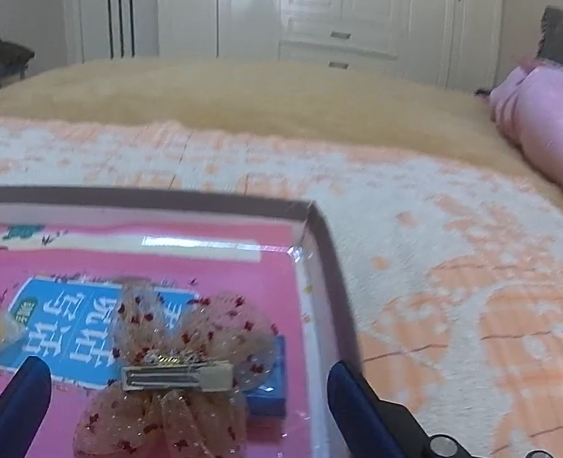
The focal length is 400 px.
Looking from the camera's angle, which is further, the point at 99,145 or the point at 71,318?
the point at 99,145

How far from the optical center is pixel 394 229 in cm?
35.0

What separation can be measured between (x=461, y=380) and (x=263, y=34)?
2547 millimetres

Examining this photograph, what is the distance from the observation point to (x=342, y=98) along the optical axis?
0.94 m

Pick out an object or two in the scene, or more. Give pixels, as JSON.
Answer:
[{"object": "pink mesh bow hair clip", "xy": [174, 423]}]

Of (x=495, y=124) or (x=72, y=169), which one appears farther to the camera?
(x=495, y=124)

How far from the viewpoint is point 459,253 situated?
331 mm

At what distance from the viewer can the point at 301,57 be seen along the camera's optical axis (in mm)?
2436

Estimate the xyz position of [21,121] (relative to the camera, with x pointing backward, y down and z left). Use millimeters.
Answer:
(-565, -203, 444)

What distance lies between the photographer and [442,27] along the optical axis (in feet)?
7.49

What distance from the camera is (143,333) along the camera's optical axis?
16.0 centimetres

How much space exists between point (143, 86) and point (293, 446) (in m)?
0.89

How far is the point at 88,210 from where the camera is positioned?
0.29 metres

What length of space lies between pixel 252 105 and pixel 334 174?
0.36 m

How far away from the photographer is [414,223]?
1.197ft

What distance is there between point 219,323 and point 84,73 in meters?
1.23

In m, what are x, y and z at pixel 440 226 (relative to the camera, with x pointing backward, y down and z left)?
(-0.370, -0.005, -0.160)

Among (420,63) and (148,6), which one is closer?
(420,63)
